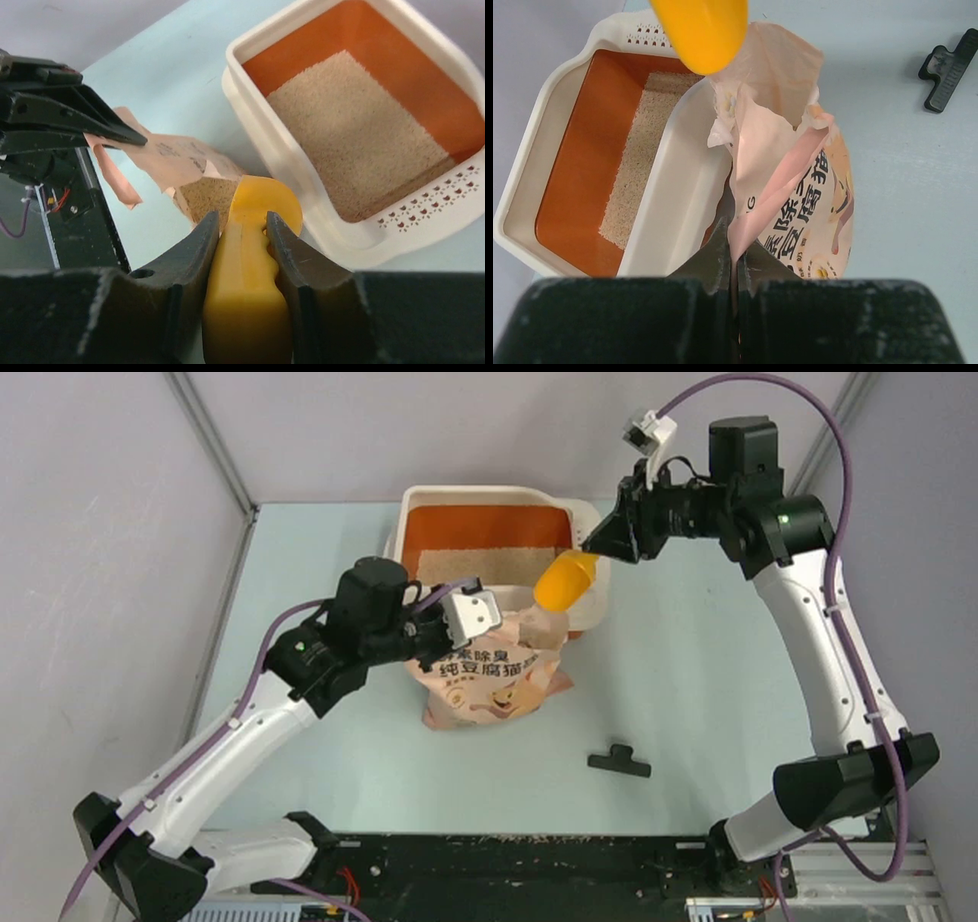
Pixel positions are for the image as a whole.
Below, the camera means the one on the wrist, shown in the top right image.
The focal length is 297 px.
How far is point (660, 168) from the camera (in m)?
0.292
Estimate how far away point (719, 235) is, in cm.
12.3
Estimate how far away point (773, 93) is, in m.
0.210
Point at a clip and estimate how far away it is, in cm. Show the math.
Position in the image: (948, 68)
Endpoints: (928, 56), (963, 75)
Size in pixels = sqrt((963 - 928)^2 + (75 - 56)^2) = 40 px
Real size: about 4.5 cm
Depth = focal length * real size / size in pixels = 297 * 4.5 / 40 = 33.4 cm
